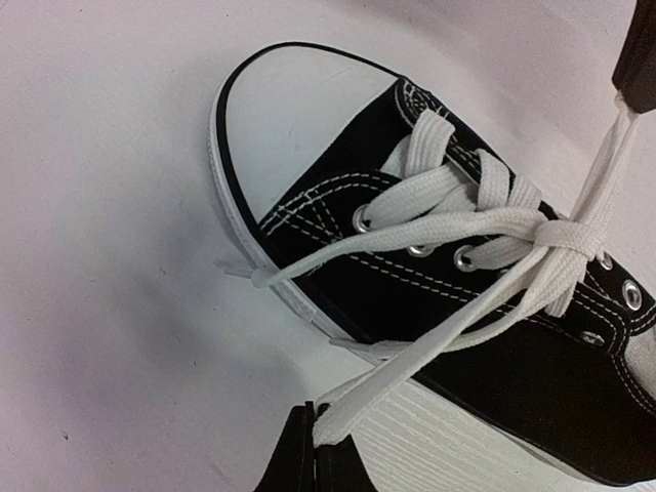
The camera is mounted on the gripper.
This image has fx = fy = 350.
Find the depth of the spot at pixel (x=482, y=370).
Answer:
approx. 99 mm
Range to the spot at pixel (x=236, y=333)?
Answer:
approx. 134 mm
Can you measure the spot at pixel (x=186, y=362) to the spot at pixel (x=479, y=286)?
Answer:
approx. 116 mm
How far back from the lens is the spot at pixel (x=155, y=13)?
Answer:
approx. 170 mm
